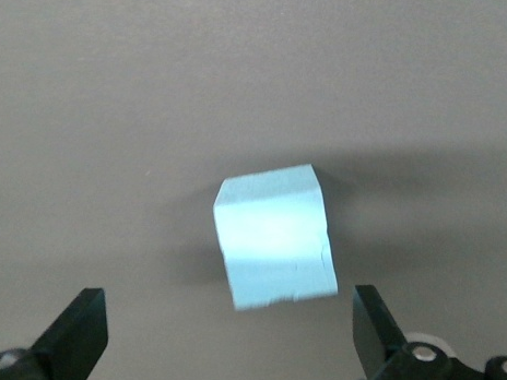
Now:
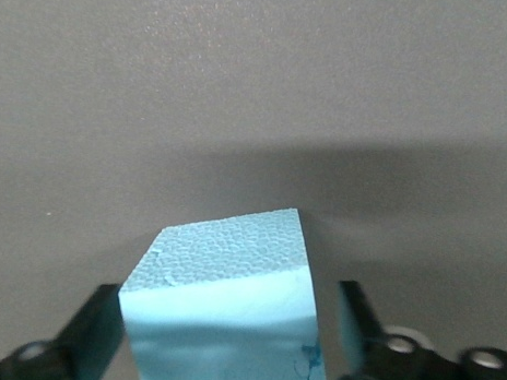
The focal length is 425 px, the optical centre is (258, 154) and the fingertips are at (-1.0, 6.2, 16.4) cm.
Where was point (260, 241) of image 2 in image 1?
[290, 181]
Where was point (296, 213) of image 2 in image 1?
[310, 166]
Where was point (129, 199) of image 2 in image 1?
[201, 162]
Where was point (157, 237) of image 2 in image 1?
[225, 184]
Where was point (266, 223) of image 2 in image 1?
[292, 173]
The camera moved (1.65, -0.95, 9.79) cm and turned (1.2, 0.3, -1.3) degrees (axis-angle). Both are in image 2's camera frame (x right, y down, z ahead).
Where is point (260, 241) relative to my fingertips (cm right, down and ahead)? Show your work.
In image 1: (290, 181)
Lens distortion: small
With the camera's turn undone = (290, 181) rotated by (-1.2, -0.3, 1.3) degrees = (287, 191)
Disparity in y = 191 - 241 = -50 px
Pixels from centre = 191 - 154 = 37 px
Depth = (focal length * move down - pixels from centre * move ahead) / disparity = (425 * (-0.95) - 37 * 9.79) / (-50) = (-403.75 - 362.23) / (-50) = -765.98 / (-50) = 15.3 cm
Right of the camera = (x - centre x) * depth / focal length = (260 - 258) * 15.3 / 425 = 0.1 cm
Down from the camera = (y - centre y) * depth / focal length = (241 - 154) * 15.3 / 425 = 3.1 cm
From the fingertips = (right, down, depth) - fingertips = (0.1, 3.1, 15.3) - (-1.0, 6.2, 16.4) = (1.1, -3.1, -1.1) cm
Between the fingers? no
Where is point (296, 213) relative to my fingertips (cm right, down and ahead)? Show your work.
In image 1: (310, 166)
Lens distortion: small
With the camera's turn undone = (310, 166) rotated by (-1.2, -0.3, 1.3) degrees = (307, 176)
Disparity in y = 176 - 213 = -37 px
Pixels from centre = 176 - 154 = 22 px
Depth = (focal length * move down - pixels from centre * move ahead) / disparity = (425 * (-0.95) - 22 * 9.79) / (-37) = (-403.75 - 215.38) / (-37) = -619.13 / (-37) = 16.7 cm
Right of the camera = (x - centre x) * depth / focal length = (296 - 258) * 16.7 / 425 = 1.5 cm
Down from the camera = (y - centre y) * depth / focal length = (213 - 154) * 16.7 / 425 = 2.3 cm
From the fingertips = (right, down, depth) - fingertips = (1.5, 2.3, 16.7) - (-1.0, 6.2, 16.4) = (2.5, -3.9, 0.3) cm
Between the fingers? no
